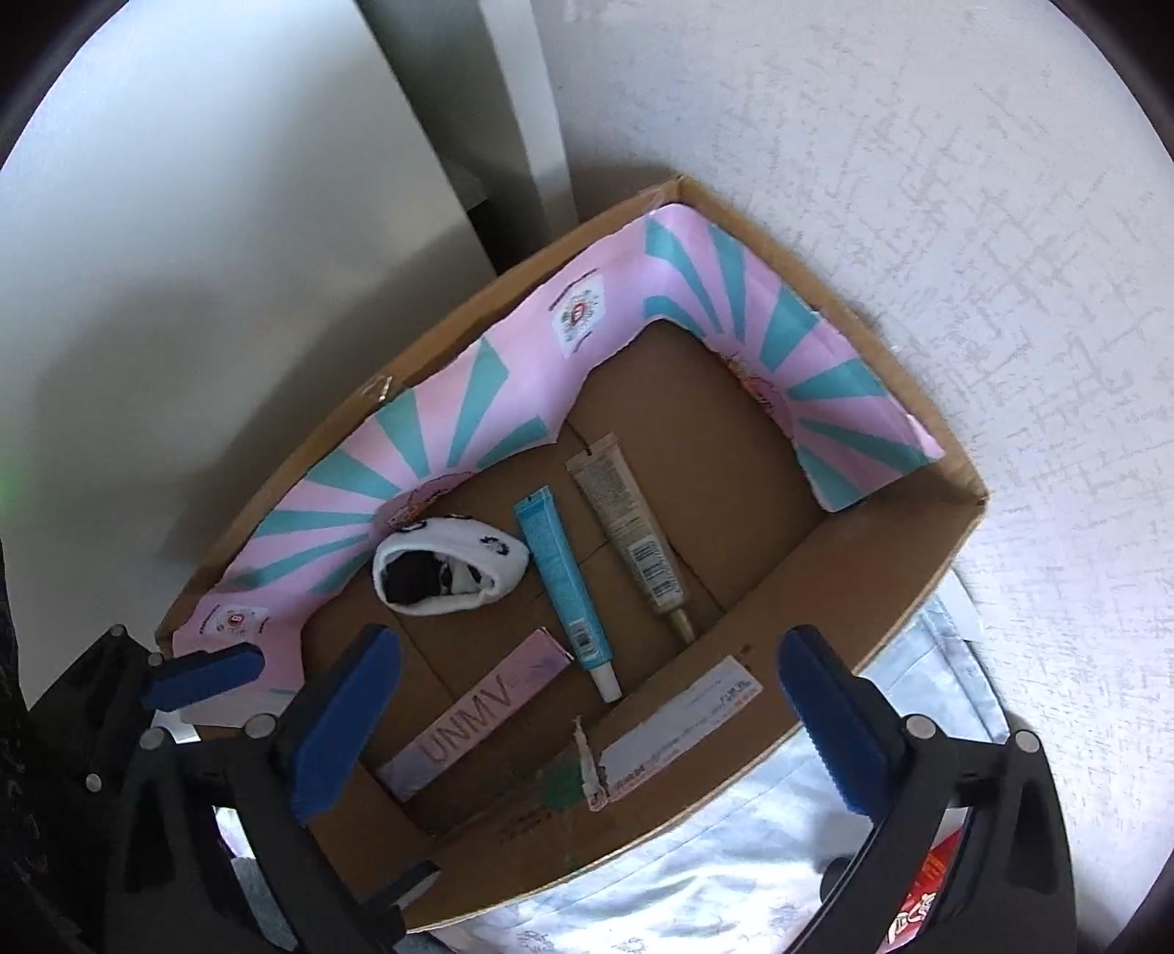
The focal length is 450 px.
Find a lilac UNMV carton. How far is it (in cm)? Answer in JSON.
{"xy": [478, 716], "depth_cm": 21.7}
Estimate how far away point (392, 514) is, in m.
0.21
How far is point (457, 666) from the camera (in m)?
0.23
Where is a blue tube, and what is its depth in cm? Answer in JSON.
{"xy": [560, 579], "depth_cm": 21.7}
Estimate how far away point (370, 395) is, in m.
0.16
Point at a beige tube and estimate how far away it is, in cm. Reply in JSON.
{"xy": [630, 539], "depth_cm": 22.6}
